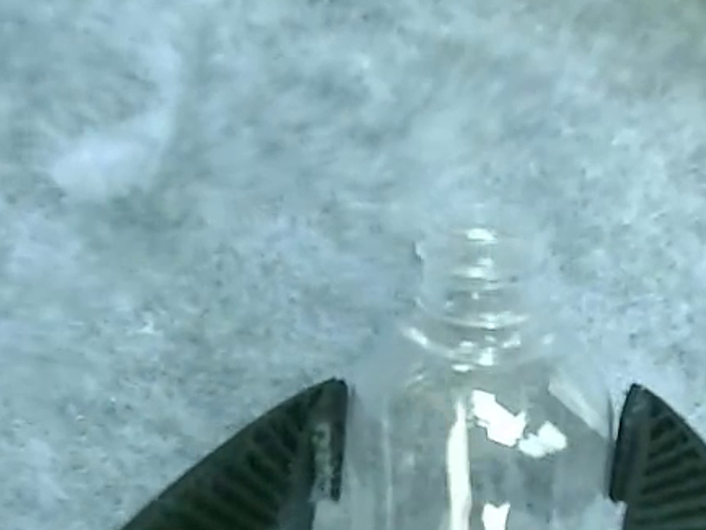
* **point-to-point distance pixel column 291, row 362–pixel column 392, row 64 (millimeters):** 56
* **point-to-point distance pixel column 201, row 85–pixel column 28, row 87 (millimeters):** 27
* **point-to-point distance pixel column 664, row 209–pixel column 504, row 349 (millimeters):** 35
